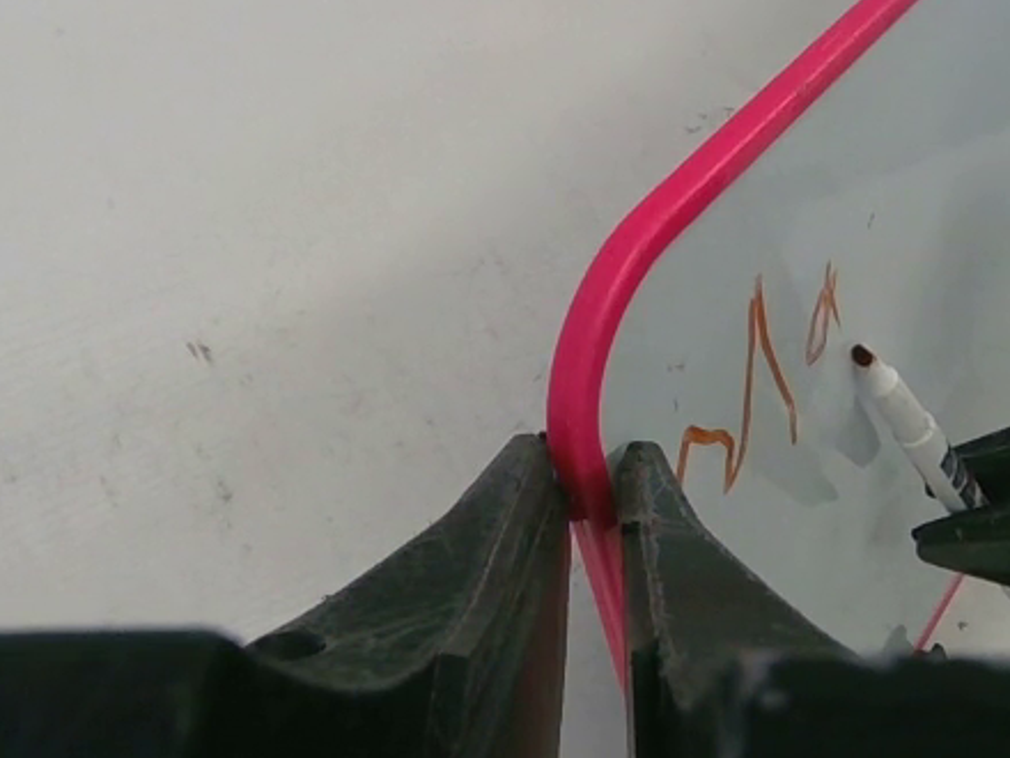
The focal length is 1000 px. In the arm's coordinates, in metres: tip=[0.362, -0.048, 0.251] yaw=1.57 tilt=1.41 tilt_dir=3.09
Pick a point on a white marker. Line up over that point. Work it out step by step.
White marker: pixel (910, 421)
Spot straight below the gripper: (589, 460)
Error right in the image ~ 0.085 m
Error up in the image ~ 0.037 m
Image right, in the arm's axes = (cos(yaw), sin(yaw)) = (cos(1.57), sin(1.57)) = (0.001, 1.000)
Image up, in the arm's axes = (-sin(yaw), cos(yaw)) = (-1.000, 0.001)
Move = error right * image right + error up * image up = 0.085 * (0.001, 1.000) + 0.037 * (-1.000, 0.001) = (-0.037, 0.085) m
Target = tip + move = (0.362, -0.048) + (-0.037, 0.085) = (0.325, 0.037) m
Distance to move = sqrt((-0.037)**2 + 0.085**2) = 0.093 m
Lined up before the move (within 0.02 m)? 0.093 >= 0.02, so no
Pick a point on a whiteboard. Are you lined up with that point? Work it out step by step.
Whiteboard: pixel (903, 214)
Spot straight below the gripper: (589, 460)
Error right in the image ~ 0.067 m
Error up in the image ~ 0.065 m
Image right, in the arm's axes = (cos(yaw), sin(yaw)) = (cos(1.57), sin(1.57)) = (0.001, 1.000)
Image up, in the arm's axes = (-sin(yaw), cos(yaw)) = (-1.000, 0.001)
Move = error right * image right + error up * image up = 0.067 * (0.001, 1.000) + 0.065 * (-1.000, 0.001) = (-0.065, 0.067) m
Target = tip + move = (0.362, -0.048) + (-0.065, 0.067) = (0.297, 0.019) m
Distance to move = sqrt((-0.065)**2 + 0.067**2) = 0.093 m
Lined up (within 0.02 m)? 0.093 >= 0.02, so no
